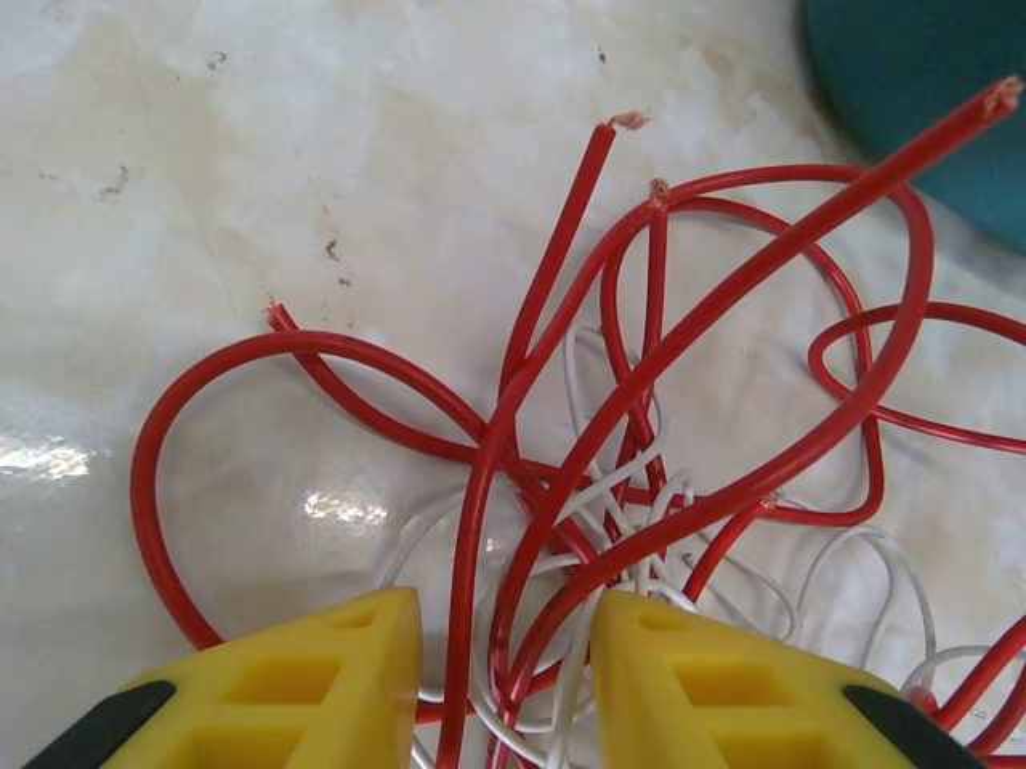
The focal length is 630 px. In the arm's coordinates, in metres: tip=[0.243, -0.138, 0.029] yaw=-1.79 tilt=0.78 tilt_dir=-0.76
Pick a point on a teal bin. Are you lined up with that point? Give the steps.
Teal bin: pixel (895, 63)
Going straight down, the gripper lands at: (491, 614)
Gap right in the picture: about 0.095 m
Gap up in the picture: about 0.120 m
Picture right, in the arm's axes = (cos(yaw), sin(yaw)) = (cos(-1.79), sin(-1.79)) = (-0.217, -0.976)
Picture up, in the arm's axes = (-sin(yaw), cos(yaw)) = (0.976, -0.217)
Move = gap right * picture right + gap up * picture up = 0.095 * (-0.217, -0.976) + 0.120 * (0.976, -0.217) = (0.097, -0.119) m
New position = tip + move = (0.243, -0.138) + (0.097, -0.119) = (0.340, -0.257) m
Distance to move = sqrt(0.097^2 + (-0.119)^2) = 0.154 m
Lined up (within 0.02 m)? 0.154 >= 0.02, so no
